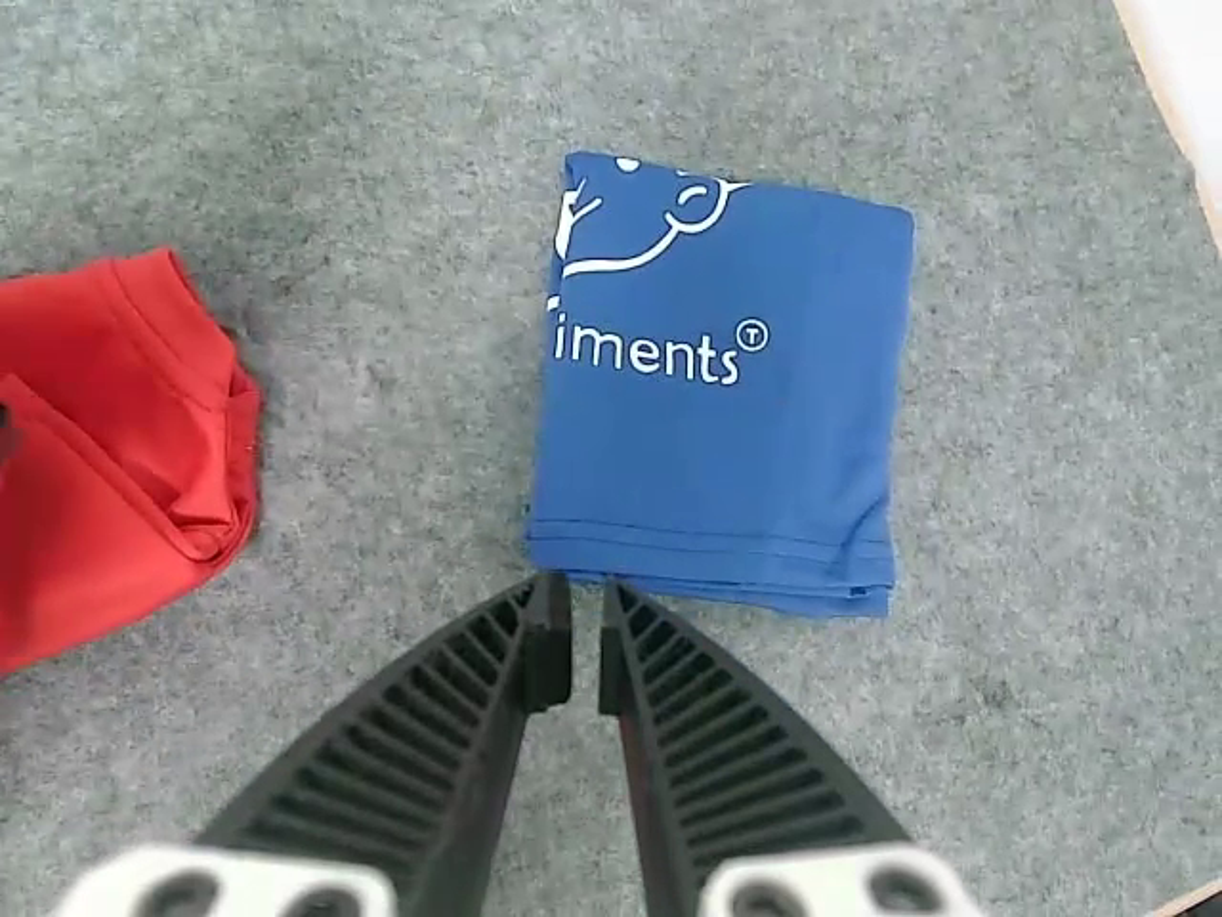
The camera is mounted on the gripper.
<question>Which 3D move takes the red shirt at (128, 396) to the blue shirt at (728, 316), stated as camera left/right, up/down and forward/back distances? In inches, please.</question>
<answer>8.0 inches to the right; 1.4 inches up; 1.9 inches forward</answer>
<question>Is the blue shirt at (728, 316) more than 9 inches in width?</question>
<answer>nope</answer>
